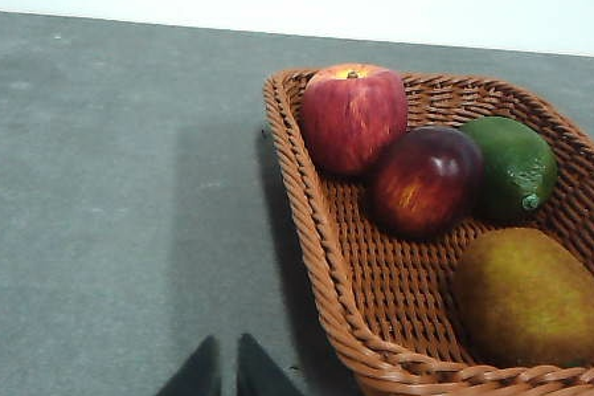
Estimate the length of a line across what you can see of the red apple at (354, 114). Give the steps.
Physical span ≈ 7.2 cm
Endpoints: (354, 64), (354, 174)
Apparent span = 174 − 64 = 110 px
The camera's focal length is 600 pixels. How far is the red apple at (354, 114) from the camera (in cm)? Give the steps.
Depth = focal length × physical span / apparent span = 600 × 7.2 / 110 = 39.3 cm
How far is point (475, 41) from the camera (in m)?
0.73
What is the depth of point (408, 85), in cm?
43.6
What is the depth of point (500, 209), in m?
0.35
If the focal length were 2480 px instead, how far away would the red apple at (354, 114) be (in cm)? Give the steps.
Depth = focal length × physical span / apparent span = 2480 × 7.2 / 110 = 162.3 cm
